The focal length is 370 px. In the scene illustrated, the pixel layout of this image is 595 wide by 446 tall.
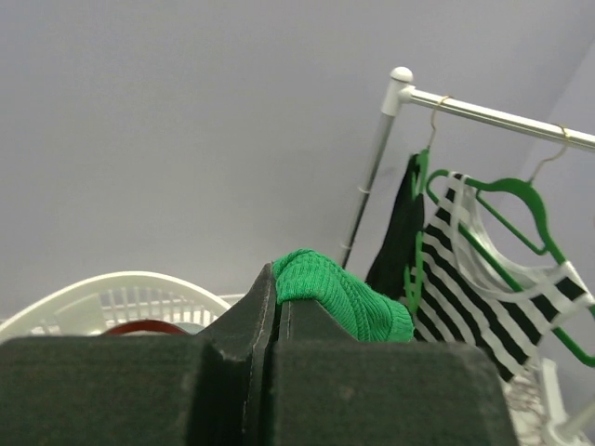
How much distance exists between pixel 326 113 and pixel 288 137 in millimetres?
81

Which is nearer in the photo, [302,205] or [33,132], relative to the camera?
[33,132]

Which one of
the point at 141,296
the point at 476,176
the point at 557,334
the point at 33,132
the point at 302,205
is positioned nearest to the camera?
the point at 557,334

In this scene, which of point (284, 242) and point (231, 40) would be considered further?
point (284, 242)

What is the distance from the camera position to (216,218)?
73.1 centimetres

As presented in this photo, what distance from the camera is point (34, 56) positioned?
48.9cm

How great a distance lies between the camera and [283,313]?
0.094 m

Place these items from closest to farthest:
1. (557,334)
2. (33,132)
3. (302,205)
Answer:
(557,334), (33,132), (302,205)

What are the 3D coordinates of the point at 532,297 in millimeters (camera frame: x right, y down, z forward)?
(313, 95, 486)

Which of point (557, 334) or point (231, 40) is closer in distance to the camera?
point (557, 334)

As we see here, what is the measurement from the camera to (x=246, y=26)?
54.2 centimetres

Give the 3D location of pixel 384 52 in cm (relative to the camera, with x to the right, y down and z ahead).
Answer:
(14.7, -30.4, 62.9)

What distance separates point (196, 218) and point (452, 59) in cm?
57.4

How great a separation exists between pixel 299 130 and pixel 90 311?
1.628ft

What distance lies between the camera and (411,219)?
1.696 feet

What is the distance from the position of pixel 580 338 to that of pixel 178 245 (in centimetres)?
88.2

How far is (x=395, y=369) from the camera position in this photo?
0.032 metres

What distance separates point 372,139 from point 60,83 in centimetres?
53.3

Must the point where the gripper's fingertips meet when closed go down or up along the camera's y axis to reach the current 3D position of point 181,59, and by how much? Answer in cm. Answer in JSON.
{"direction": "up", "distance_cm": 27.2}

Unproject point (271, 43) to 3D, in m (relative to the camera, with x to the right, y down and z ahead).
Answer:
(-0.045, -0.288, 0.566)

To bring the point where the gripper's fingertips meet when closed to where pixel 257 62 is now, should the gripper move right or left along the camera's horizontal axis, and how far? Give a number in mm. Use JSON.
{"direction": "left", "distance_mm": 62}

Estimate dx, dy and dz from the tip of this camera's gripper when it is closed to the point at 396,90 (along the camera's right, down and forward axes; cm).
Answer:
(14.1, -21.0, 35.7)

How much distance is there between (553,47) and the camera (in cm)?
72.3

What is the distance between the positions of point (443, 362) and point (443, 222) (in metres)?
0.673

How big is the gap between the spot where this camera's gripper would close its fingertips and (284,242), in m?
0.674

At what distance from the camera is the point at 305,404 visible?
0.099 ft

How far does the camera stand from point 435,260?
2.231ft
